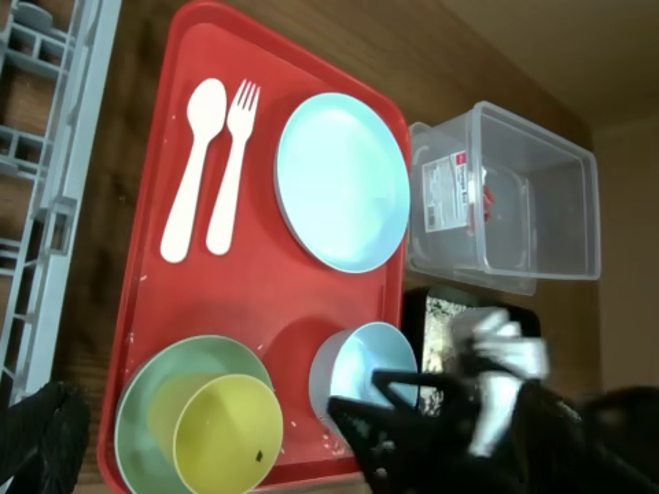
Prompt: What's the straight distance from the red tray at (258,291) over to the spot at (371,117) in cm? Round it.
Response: 23 centimeters.

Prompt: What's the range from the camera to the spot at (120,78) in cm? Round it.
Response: 33 centimeters.

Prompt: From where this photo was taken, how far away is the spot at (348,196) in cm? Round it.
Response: 47 centimeters.

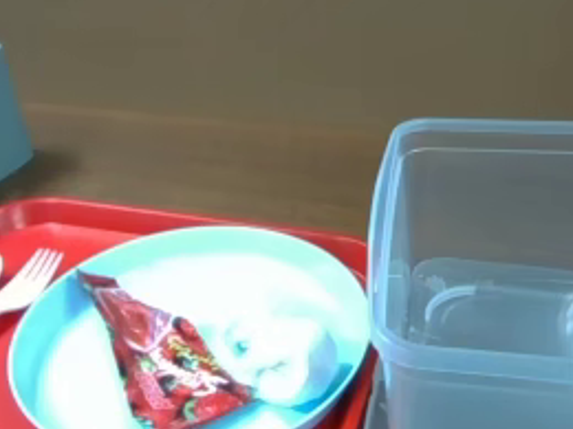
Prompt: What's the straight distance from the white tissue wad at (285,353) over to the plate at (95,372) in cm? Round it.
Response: 10 centimeters.

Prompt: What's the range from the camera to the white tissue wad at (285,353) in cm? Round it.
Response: 37 centimeters.

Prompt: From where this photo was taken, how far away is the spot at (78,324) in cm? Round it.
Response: 41 centimeters.

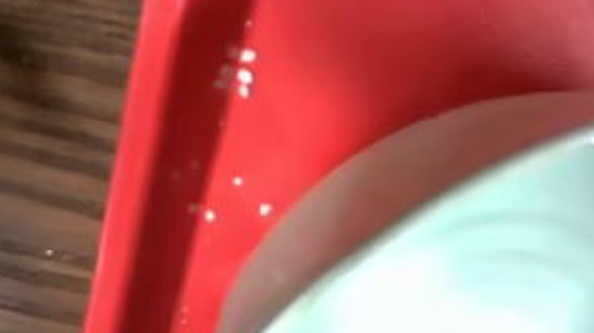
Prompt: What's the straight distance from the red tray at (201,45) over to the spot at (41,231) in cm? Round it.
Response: 4 centimeters.

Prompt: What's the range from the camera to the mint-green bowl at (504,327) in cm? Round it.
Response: 12 centimeters.

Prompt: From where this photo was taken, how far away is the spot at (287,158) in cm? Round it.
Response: 11 centimeters.

